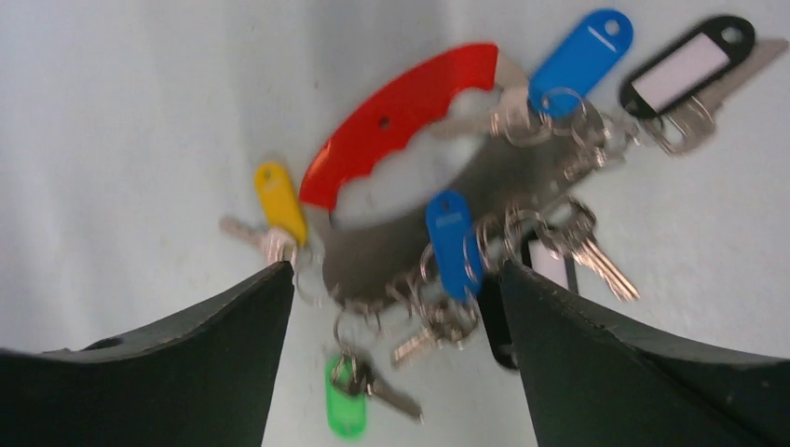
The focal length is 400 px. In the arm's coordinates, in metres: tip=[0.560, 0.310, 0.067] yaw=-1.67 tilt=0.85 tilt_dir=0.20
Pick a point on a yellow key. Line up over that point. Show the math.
Yellow key: pixel (272, 182)
Where the gripper would land: (428, 253)
Gap right in the image ≈ -0.084 m
Gap up in the image ≈ 0.034 m
Image right, in the arm's axes = (cos(yaw), sin(yaw)) = (cos(-1.67), sin(-1.67)) = (-0.099, -0.995)
Image up, in the arm's axes = (-sin(yaw), cos(yaw)) = (0.995, -0.099)
Move = gap right · image right + gap up · image up = -0.084 · (-0.099, -0.995) + 0.034 · (0.995, -0.099) = (0.042, 0.080) m
Target = tip + move = (0.560, 0.310) + (0.042, 0.080) = (0.602, 0.390) m
Distance to move = √(0.042² + 0.080²) = 0.090 m
Lined up to begin with (within 0.02 m)? 0.090 ≥ 0.02, so no
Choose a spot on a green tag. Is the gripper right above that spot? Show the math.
Green tag: pixel (347, 410)
Where the gripper would land: (428, 253)
Gap right in the image ≈ -0.045 m
Gap up in the image ≈ -0.089 m
Image right, in the arm's axes = (cos(yaw), sin(yaw)) = (cos(-1.67), sin(-1.67)) = (-0.099, -0.995)
Image up, in the arm's axes = (-sin(yaw), cos(yaw)) = (0.995, -0.099)
Move = gap right · image right + gap up · image up = -0.045 · (-0.099, -0.995) + (-0.089) · (0.995, -0.099) = (-0.084, 0.054) m
Target = tip + move = (0.560, 0.310) + (-0.084, 0.054) = (0.476, 0.364) m
Distance to move = √((-0.084)² + 0.054²) = 0.100 m
Lined up (within 0.02 m)? 0.100 ≥ 0.02, so no
